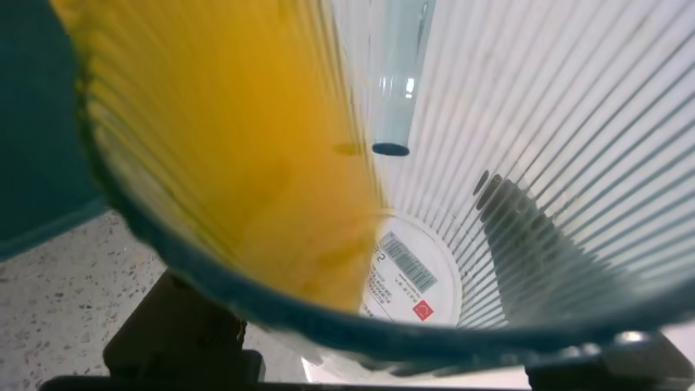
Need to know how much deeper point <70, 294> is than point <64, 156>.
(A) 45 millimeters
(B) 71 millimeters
(B) 71 millimeters
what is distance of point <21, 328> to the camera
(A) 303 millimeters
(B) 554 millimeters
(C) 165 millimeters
(C) 165 millimeters
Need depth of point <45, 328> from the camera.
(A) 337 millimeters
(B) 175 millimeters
(B) 175 millimeters
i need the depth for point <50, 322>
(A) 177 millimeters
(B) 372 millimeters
(A) 177 millimeters
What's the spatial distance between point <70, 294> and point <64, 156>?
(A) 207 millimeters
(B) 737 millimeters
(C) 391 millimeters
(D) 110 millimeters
(D) 110 millimeters
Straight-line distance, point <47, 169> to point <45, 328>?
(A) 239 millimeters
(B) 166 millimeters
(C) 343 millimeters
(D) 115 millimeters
(D) 115 millimeters
